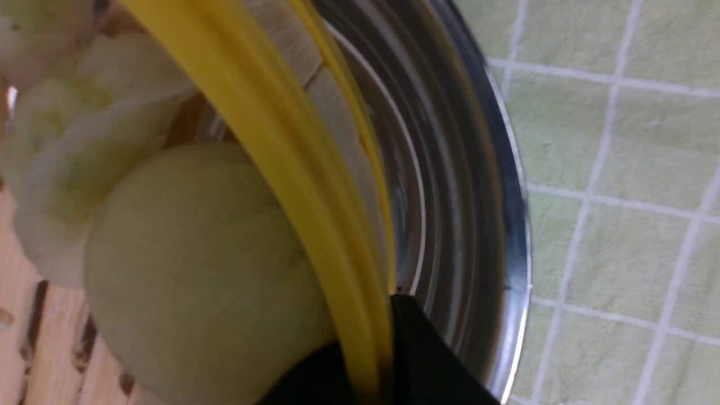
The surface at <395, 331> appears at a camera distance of 9.7cm.
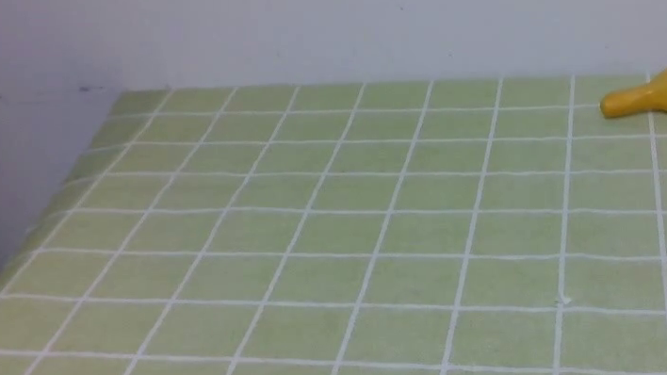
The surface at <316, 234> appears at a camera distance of 44.7cm.
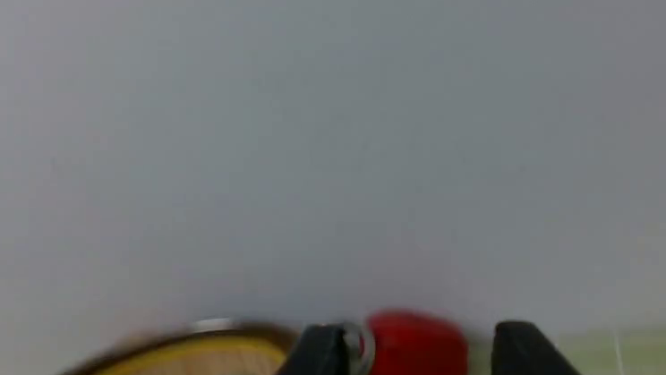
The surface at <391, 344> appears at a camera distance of 62.0cm.
